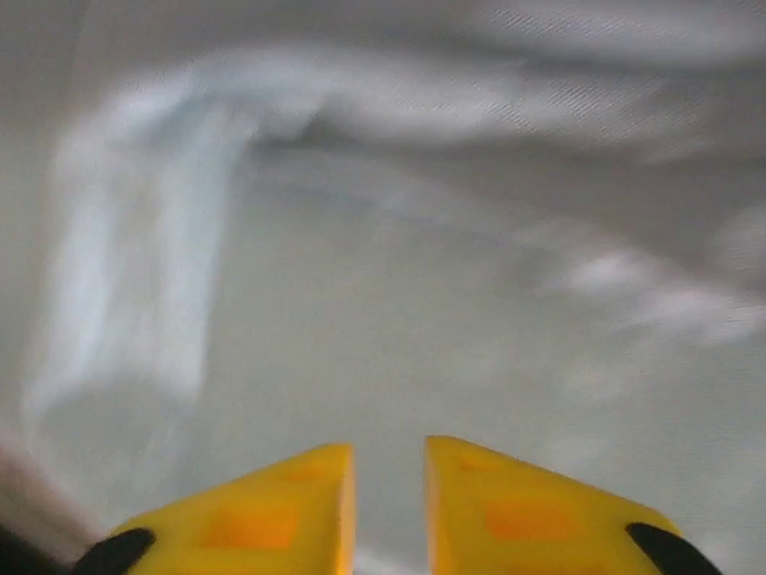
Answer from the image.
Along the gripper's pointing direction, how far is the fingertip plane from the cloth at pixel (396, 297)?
13 cm
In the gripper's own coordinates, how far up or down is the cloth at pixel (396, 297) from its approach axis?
down: 4 cm
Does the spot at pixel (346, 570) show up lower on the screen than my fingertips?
yes
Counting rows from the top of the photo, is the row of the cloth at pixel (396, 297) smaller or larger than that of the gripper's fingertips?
smaller
